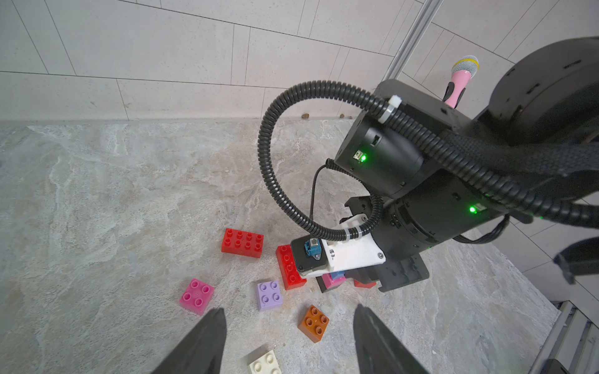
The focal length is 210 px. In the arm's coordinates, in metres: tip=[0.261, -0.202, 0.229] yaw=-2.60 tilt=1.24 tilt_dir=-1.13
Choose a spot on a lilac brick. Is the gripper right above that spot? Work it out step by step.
Lilac brick: at (269, 291)
Spot straight below the gripper: (241, 371)
Error right in the image ≈ 0.024 m
Error up in the image ≈ 0.081 m
Image right, in the arm's axes = (cos(yaw), sin(yaw)) = (cos(-2.60), sin(-2.60)) = (-0.857, -0.516)
Image up, in the arm's axes = (-sin(yaw), cos(yaw)) = (0.516, -0.857)
Move = error right · image right + error up · image up = 0.024 · (-0.857, -0.516) + 0.081 · (0.516, -0.857) = (0.021, -0.082) m
New position = tip + move = (0.261, -0.202) + (0.021, -0.082) = (0.282, -0.284) m
Distance to move = √(0.021² + (-0.082)²) = 0.085 m
Lined up (within 0.02 m)? 0.085 ≥ 0.02, so no
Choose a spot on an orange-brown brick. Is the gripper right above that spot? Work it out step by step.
Orange-brown brick: at (314, 322)
Spot straight below the gripper: (241, 371)
Error right in the image ≈ 0.090 m
Error up in the image ≈ 0.049 m
Image right, in the arm's axes = (cos(yaw), sin(yaw)) = (cos(-2.60), sin(-2.60)) = (-0.857, -0.516)
Image up, in the arm's axes = (-sin(yaw), cos(yaw)) = (0.516, -0.857)
Move = error right · image right + error up · image up = 0.090 · (-0.857, -0.516) + 0.049 · (0.516, -0.857) = (-0.052, -0.088) m
New position = tip + move = (0.261, -0.202) + (-0.052, -0.088) = (0.209, -0.290) m
Distance to move = √((-0.052)² + (-0.088)²) = 0.102 m
Lined up (within 0.02 m)? 0.102 ≥ 0.02, so no
